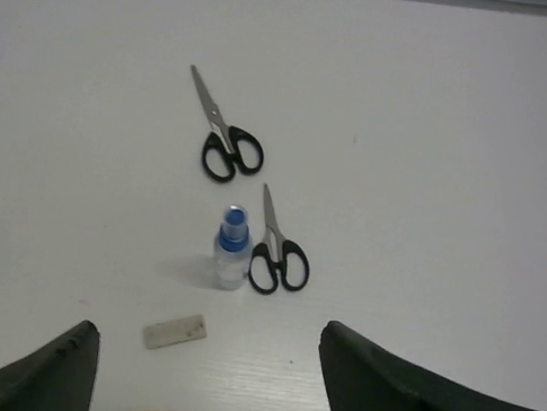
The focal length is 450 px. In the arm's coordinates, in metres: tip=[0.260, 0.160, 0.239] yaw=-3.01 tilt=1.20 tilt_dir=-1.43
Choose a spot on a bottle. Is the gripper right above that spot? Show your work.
Bottle: at (232, 247)
Spot straight below the gripper: (219, 391)
Gap right in the image ~ 0.013 m
Gap up in the image ~ 0.095 m
Image right, in the arm's axes = (cos(yaw), sin(yaw)) = (cos(-3.01), sin(-3.01)) = (-0.991, -0.131)
Image up, in the arm's axes = (-sin(yaw), cos(yaw)) = (0.131, -0.991)
Move = gap right * image right + gap up * image up = 0.013 * (-0.991, -0.131) + 0.095 * (0.131, -0.991) = (0.000, -0.096) m
Target = tip + move = (0.260, 0.160) + (0.000, -0.096) = (0.260, 0.064) m
Distance to move = sqrt(0.000**2 + (-0.096)**2) = 0.096 m
Lined up (within 0.02 m)? 0.096 >= 0.02, so no
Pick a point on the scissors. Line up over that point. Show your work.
Scissors: at (225, 141)
Spot straight below the gripper: (219, 391)
Gap right in the image ~ 0.008 m
Gap up in the image ~ 0.253 m
Image right, in the arm's axes = (cos(yaw), sin(yaw)) = (cos(-3.01), sin(-3.01)) = (-0.991, -0.131)
Image up, in the arm's axes = (-sin(yaw), cos(yaw)) = (0.131, -0.991)
Move = gap right * image right + gap up * image up = 0.008 * (-0.991, -0.131) + 0.253 * (0.131, -0.991) = (0.025, -0.252) m
Target = tip + move = (0.260, 0.160) + (0.025, -0.252) = (0.285, -0.092) m
Distance to move = sqrt(0.025**2 + (-0.252)**2) = 0.253 m
Lined up before moving (within 0.02 m)? 0.253 >= 0.02, so no
